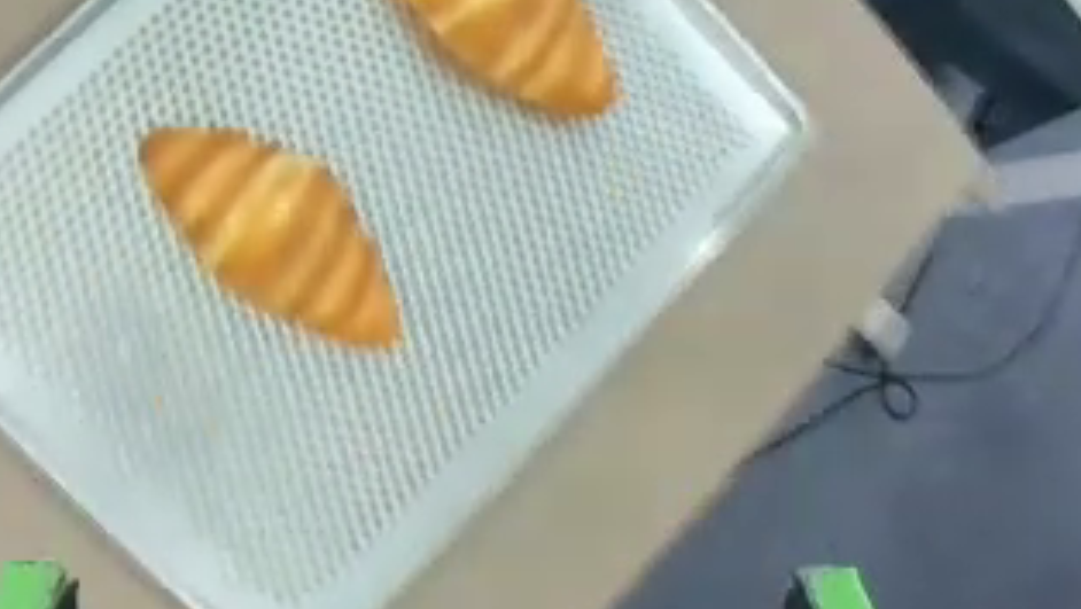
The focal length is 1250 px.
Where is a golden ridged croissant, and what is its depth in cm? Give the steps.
Location: (266, 218)
Edges: (175, 129), (390, 343)
Size in the image = sqrt((390 - 175)^2 + (343 - 129)^2) = 303 px
Real size: about 14.0 cm
Depth = focal length * real size / size in the image = 1250 * 14.0 / 303 = 57.8 cm
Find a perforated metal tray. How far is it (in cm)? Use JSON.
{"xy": [280, 476], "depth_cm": 58.6}
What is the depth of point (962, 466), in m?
1.721
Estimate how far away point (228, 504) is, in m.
0.579
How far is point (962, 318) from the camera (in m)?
1.728
